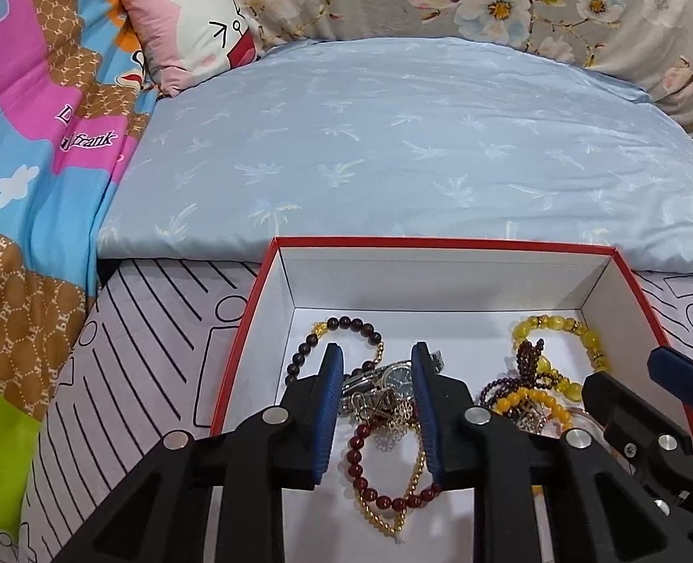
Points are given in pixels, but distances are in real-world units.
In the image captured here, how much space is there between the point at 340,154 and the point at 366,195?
78 millimetres

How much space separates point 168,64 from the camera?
53.0 centimetres

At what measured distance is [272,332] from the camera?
0.192 m

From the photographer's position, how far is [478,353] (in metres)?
0.205

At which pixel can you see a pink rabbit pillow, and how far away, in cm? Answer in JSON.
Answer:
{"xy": [195, 30], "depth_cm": 52.8}

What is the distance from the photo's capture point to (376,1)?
2.186 feet

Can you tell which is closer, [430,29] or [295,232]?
[295,232]

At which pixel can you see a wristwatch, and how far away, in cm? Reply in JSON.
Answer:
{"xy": [392, 380], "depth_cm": 18.7}

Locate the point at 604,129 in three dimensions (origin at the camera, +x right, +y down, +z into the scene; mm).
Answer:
(441, -260, 410)

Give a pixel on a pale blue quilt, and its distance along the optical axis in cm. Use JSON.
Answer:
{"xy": [403, 139], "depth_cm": 34.2}

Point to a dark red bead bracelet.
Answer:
(376, 478)

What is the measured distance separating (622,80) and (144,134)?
124.6cm

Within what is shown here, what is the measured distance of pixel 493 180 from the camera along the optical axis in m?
0.285

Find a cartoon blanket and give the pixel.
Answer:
[21,128]

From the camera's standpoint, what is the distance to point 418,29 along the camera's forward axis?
72.8cm

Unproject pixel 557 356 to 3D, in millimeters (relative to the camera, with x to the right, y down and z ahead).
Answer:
(144, 54, 195)

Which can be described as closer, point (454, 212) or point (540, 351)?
point (540, 351)

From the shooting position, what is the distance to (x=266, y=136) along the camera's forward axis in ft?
1.181

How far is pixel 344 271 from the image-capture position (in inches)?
8.26

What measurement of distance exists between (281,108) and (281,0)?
580mm

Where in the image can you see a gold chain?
(403, 505)

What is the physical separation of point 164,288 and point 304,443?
237mm

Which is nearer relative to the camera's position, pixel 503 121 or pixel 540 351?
pixel 540 351
